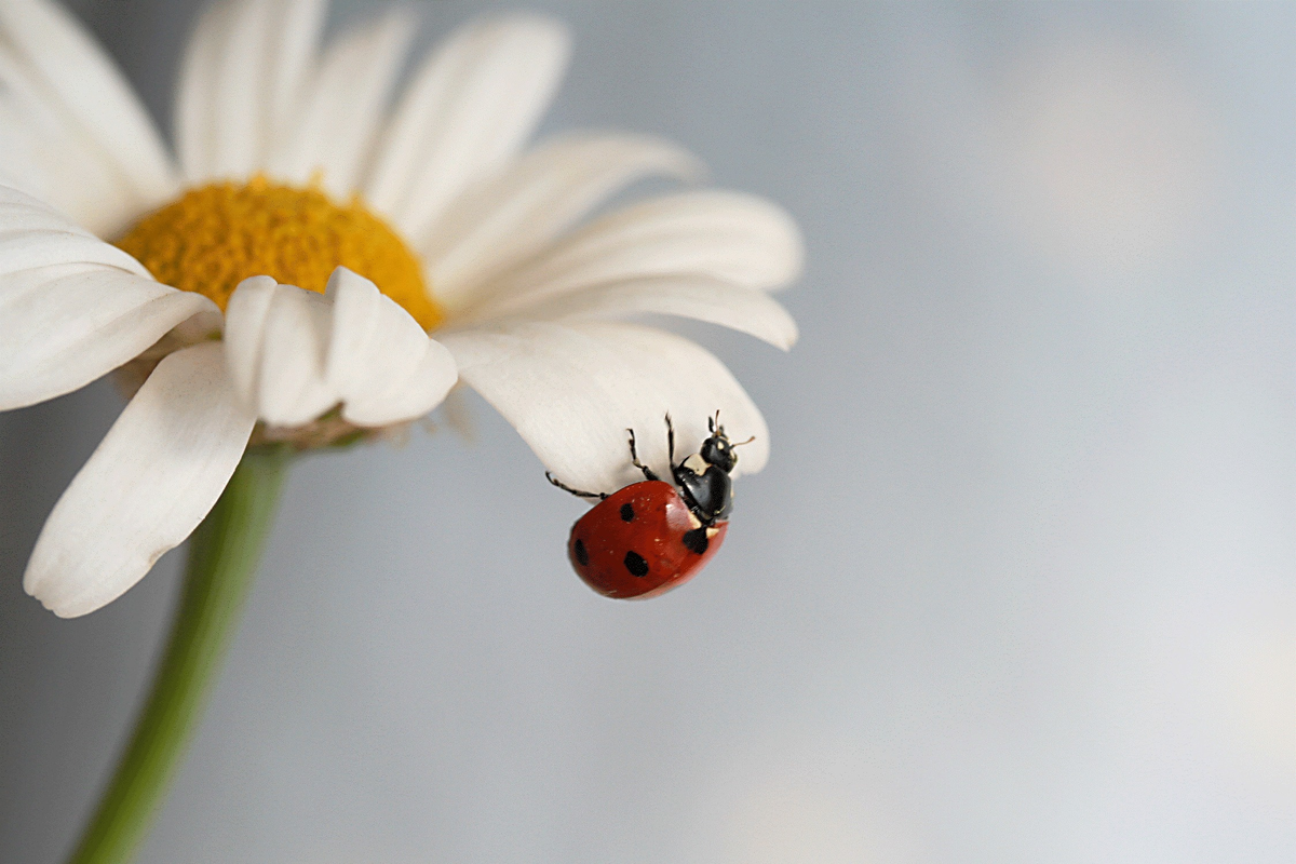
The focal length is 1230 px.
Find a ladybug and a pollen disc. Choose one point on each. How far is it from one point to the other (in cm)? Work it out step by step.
Ladybug: pixel (656, 521), depth ≈ 4.5 cm
Pollen disc: pixel (274, 242), depth ≈ 5.1 cm
Offset across the image ≈ 1.9 cm
Depth offset = 5.1 − 4.5 = 0.6 cm
Straight-line distance = √(offset across the image² + depth offset²) = √(1.9² + 0.6²) = 2.0 cm
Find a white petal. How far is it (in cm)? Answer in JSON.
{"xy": [666, 247], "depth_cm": 5.4}
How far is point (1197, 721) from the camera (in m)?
0.068
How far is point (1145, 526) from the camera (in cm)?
7.0
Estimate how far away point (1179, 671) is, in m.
0.069
